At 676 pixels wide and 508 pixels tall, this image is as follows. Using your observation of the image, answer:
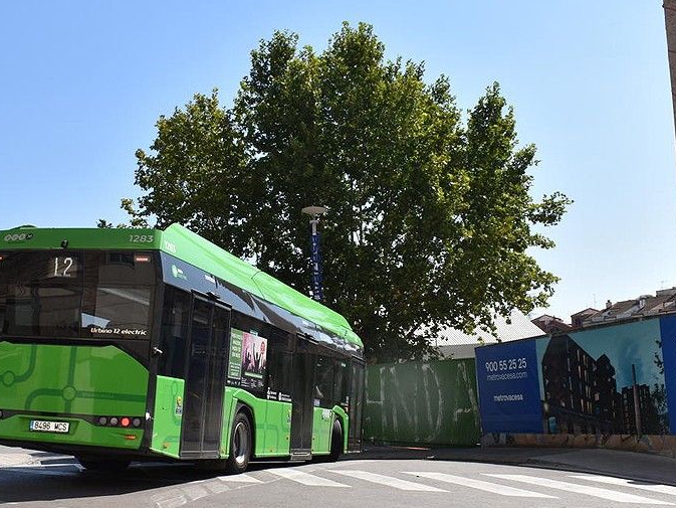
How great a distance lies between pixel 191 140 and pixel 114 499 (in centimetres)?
2679

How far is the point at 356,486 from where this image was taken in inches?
503

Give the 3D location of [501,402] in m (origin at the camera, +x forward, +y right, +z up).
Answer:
(22.17, 4.06, -3.69)

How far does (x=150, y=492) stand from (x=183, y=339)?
2.03 m

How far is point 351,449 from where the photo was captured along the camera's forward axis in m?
22.1

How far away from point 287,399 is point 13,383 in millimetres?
6333

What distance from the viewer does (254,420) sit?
48.1 ft

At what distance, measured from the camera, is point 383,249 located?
110 ft

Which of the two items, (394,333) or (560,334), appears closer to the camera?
(560,334)

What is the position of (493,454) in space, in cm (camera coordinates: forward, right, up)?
(2002, 350, -449)

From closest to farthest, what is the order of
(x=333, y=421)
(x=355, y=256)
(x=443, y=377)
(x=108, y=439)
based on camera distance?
(x=108, y=439), (x=333, y=421), (x=443, y=377), (x=355, y=256)

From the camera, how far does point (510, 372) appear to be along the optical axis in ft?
71.4

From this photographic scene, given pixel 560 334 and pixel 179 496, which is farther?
pixel 560 334

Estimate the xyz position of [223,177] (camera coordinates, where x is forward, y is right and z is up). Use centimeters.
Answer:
(3488, -450, 299)

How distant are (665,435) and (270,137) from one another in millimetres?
21601

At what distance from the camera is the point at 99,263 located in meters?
11.3

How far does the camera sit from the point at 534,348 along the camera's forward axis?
20649 millimetres

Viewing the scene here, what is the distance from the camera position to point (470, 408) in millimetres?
24059

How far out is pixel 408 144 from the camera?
107ft

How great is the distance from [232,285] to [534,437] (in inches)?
392

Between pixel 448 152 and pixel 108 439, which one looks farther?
pixel 448 152

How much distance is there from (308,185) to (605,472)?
19828mm

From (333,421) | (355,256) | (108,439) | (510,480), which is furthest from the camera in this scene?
(355,256)
